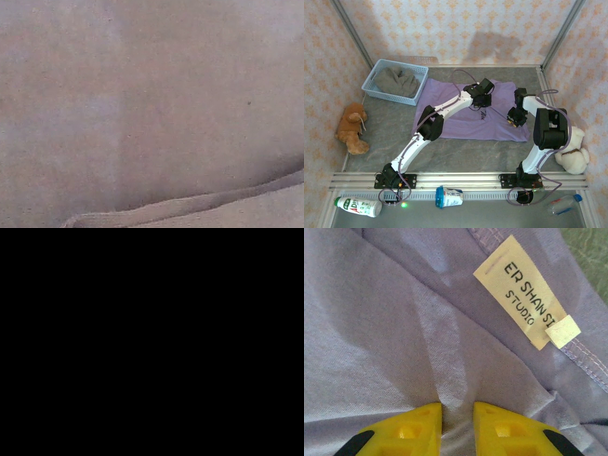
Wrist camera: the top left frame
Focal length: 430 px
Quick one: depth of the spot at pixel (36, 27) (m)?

Around 0.112 meters.

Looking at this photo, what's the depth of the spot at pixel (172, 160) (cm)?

Its depth is about 13.3 centimeters.

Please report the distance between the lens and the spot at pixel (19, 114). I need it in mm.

Looks like 109 millimeters.

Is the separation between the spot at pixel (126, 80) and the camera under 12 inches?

yes

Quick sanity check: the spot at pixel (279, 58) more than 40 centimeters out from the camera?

no

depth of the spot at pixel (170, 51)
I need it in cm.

It's about 13.4 centimeters away.

